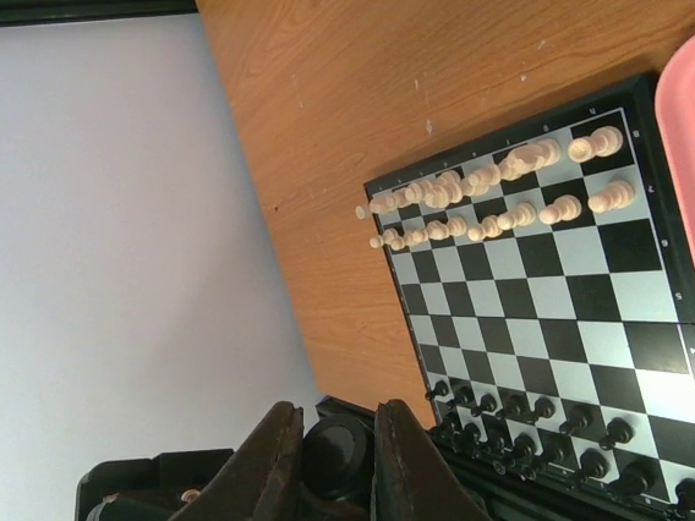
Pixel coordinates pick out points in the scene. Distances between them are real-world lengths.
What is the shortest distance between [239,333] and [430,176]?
0.506 meters

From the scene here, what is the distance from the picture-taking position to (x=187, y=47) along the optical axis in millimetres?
789

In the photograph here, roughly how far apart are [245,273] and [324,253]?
0.223 meters

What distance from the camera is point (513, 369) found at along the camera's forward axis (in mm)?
397

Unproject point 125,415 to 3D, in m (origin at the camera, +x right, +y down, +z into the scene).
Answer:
(-0.334, 0.233, 0.712)

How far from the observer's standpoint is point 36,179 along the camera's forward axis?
26.55 inches

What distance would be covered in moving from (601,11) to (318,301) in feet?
1.681

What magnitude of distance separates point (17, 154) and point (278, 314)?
45.9cm

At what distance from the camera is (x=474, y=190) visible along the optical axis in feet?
1.166

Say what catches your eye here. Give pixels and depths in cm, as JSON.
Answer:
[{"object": "board", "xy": [546, 294], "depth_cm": 34.7}]

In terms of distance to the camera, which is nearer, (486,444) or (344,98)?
(486,444)

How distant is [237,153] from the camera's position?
2.687ft

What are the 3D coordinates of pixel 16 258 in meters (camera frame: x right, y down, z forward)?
(-0.465, -0.002, 0.657)

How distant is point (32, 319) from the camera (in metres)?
0.662

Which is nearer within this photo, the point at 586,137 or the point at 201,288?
the point at 586,137

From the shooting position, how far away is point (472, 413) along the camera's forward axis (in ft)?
1.383

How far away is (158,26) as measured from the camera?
0.767 m

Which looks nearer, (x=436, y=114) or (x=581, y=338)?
(x=581, y=338)
